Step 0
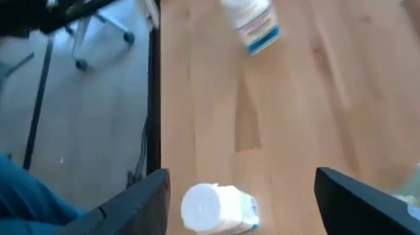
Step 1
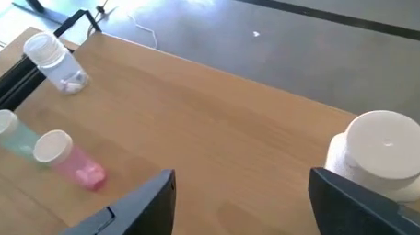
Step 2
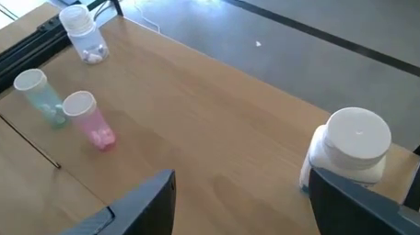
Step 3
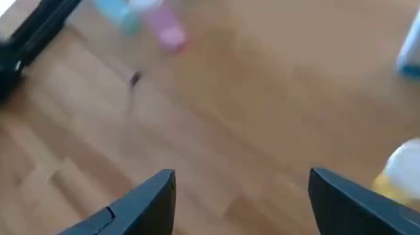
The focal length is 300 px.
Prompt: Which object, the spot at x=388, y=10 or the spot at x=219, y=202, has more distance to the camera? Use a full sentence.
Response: Of the spot at x=388, y=10 and the spot at x=219, y=202, the camera is farther from the spot at x=219, y=202.

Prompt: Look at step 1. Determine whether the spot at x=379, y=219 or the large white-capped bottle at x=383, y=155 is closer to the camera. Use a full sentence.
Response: Depth-wise, of the spot at x=379, y=219 and the large white-capped bottle at x=383, y=155, the nearer is the spot at x=379, y=219.

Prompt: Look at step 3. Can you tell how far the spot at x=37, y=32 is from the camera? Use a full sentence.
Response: The range from the camera to the spot at x=37, y=32 is 572 mm.

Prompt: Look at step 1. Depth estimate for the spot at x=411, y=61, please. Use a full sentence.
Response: Looking through the camera, the spot at x=411, y=61 is about 1431 mm away.

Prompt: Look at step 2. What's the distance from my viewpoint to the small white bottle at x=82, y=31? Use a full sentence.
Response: The distance between the lens and the small white bottle at x=82, y=31 is 331 mm.

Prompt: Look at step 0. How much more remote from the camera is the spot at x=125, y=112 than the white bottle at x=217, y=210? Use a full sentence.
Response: The distance from the camera to the spot at x=125, y=112 minus the distance to the white bottle at x=217, y=210 comes out to 1214 mm.

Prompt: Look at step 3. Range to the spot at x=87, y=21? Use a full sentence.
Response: The range from the camera to the spot at x=87, y=21 is 332 mm.

